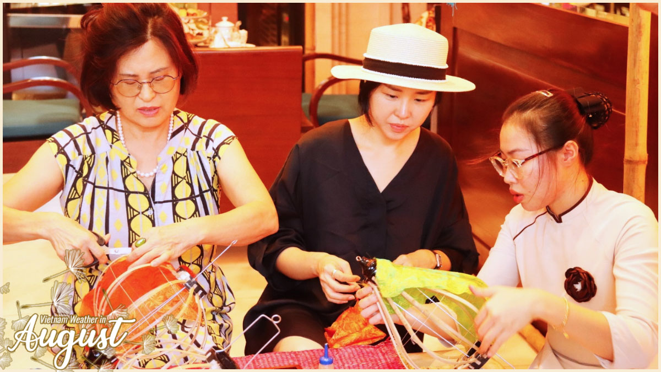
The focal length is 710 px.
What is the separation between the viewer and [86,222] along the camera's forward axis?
1896 millimetres

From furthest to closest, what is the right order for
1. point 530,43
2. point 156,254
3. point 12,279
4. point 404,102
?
1. point 12,279
2. point 530,43
3. point 404,102
4. point 156,254

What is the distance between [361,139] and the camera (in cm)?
214

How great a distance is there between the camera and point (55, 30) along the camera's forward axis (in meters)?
5.99

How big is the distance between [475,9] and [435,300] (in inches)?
83.2

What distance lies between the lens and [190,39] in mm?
4105

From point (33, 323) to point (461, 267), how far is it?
1252 mm

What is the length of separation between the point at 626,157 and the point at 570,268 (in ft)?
1.11

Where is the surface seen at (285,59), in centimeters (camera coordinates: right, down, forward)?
(-24, -68, 382)

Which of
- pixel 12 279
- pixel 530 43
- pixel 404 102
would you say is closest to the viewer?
pixel 404 102

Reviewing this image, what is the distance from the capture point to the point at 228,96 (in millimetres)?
3830

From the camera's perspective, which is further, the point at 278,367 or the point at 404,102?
the point at 404,102

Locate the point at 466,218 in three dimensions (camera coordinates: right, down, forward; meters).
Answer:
(0.42, 0.10, 2.20)

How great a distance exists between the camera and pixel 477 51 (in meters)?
3.46

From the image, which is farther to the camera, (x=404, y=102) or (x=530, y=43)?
(x=530, y=43)

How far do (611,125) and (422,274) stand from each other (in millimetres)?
1276

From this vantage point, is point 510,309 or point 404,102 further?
point 404,102

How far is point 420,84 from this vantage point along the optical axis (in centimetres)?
189

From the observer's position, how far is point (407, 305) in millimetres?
1542

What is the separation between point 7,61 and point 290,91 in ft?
10.7

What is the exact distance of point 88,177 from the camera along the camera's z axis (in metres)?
1.91

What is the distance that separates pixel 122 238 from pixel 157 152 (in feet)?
0.84

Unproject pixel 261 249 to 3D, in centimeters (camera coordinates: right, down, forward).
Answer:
(-20, 19, 207)
